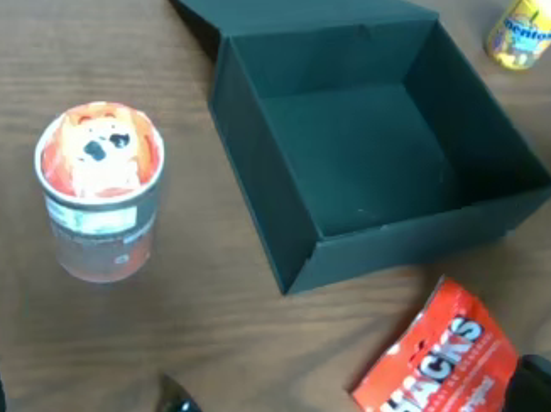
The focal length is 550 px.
1. Could you tell me how far to the left or right the box at (392,174) is from the fingers, in cm? Use signs: + is right.
12.1
2. Could you tell me how far to the left or right the container at (100,152) is from the fingers, in cm? Positive means right.
-8.3
3. How much more forward travel do the fingers need to be level with the container at (100,152), in cm?
21.5
4. If the hand keeps moving straight where it points, how far until the fingertips are level with the box at (392,174), in cm?
35.2
